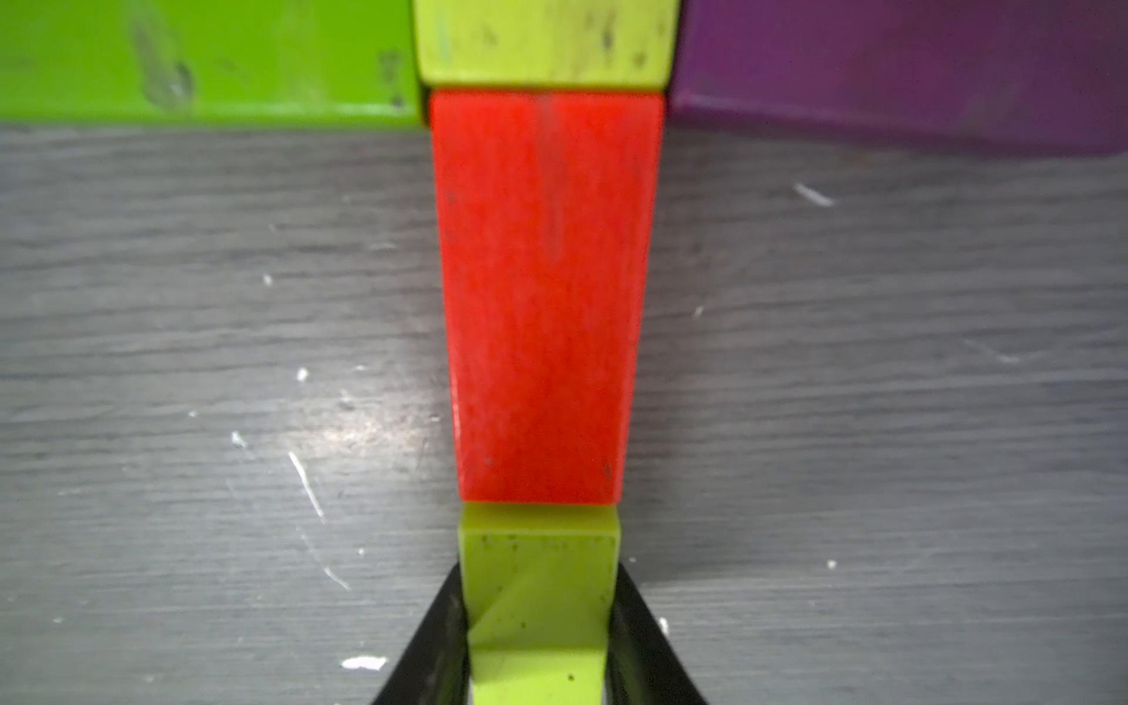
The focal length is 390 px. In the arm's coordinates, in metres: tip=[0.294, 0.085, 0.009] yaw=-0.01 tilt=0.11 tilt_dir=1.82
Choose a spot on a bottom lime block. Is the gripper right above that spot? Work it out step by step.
Bottom lime block: pixel (541, 550)
Spot straight below the gripper: (548, 580)
Offset right in the image ~ 0.000 m
Offset up in the image ~ 0.026 m
Image right, in the arm's axes = (cos(yaw), sin(yaw)) = (cos(-0.01), sin(-0.01)) = (1.000, -0.010)
Image up, in the arm's axes = (-sin(yaw), cos(yaw)) = (0.010, 1.000)
Move = offset right * image right + offset up * image up = 0.000 * (1.000, -0.010) + 0.026 * (0.010, 1.000) = (0.000, 0.026) m
Goal = tip + move = (0.294, 0.085) + (0.000, 0.026) = (0.294, 0.111) m
Distance to move = sqrt(0.000**2 + 0.026**2) = 0.026 m
Lined up (within 0.02 m)? 0.026 >= 0.02, so no
